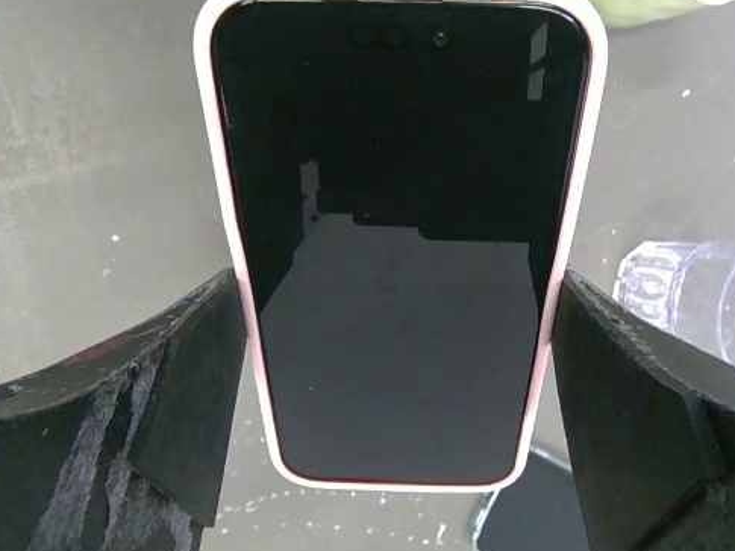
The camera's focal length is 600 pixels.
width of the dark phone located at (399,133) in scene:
7 centimetres
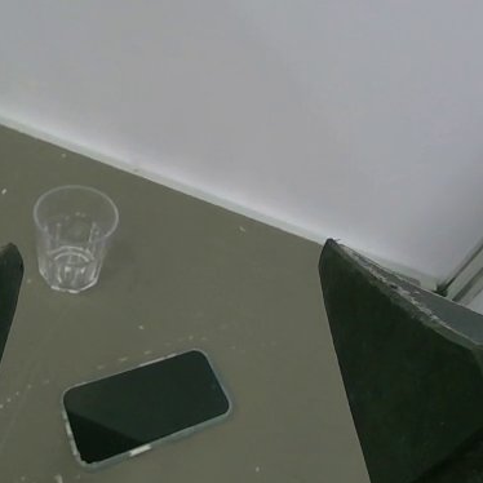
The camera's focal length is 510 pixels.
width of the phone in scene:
7 centimetres
